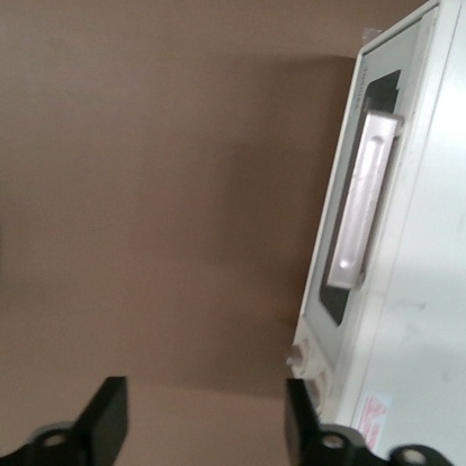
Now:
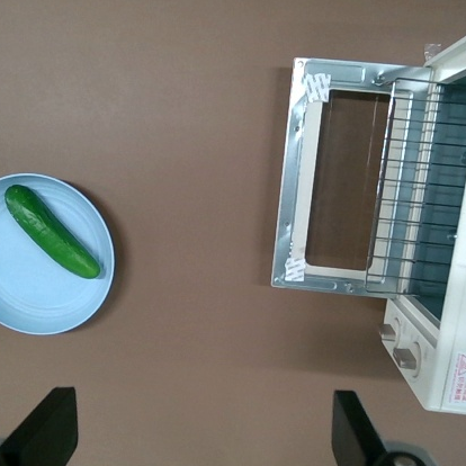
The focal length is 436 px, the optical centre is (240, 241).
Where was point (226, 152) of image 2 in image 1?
[125, 128]
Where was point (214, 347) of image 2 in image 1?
[98, 357]
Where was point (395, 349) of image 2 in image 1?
[300, 377]
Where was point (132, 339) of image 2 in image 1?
out of view
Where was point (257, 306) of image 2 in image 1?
[152, 313]
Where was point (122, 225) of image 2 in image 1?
out of view
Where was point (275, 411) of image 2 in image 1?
[166, 432]
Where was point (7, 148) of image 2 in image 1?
out of view
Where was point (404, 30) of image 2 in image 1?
[343, 9]
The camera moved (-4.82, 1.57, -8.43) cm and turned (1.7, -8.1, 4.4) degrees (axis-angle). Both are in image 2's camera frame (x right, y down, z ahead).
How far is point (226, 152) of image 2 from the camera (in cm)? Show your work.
Match in image 1: (125, 128)
Lens distortion: small
Corrected for the turn = (125, 128) rotated by (-1.7, 8.1, -4.4) degrees = (182, 151)
Disparity in x = 182 − 226 = -44 px
Pixels from centre = 182 − 240 = -58 px
Depth = (focal length × move right − pixels from centre × move ahead) ÷ disparity = (436 × (-4.82) − (-58) × (-8.43)) ÷ (-44) = (-2101.52 − 488.94) ÷ (-44) = -2590.46 ÷ (-44) = 58.9 cm
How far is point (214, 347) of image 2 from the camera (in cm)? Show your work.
Match in image 1: (98, 357)
Lens distortion: small
Corrected for the turn = (98, 357) rotated by (-1.7, 8.1, -4.4) degrees = (172, 375)
Disparity in x = 172 − 214 = -42 px
Pixels from centre = 172 − 240 = -68 px
Depth = (focal length × move right − pixels from centre × move ahead) ÷ disparity = (436 × (-4.82) − (-68) × (-8.43)) ÷ (-42) = (-2101.52 − 573.24) ÷ (-42) = -2674.76 ÷ (-42) = 63.7 cm
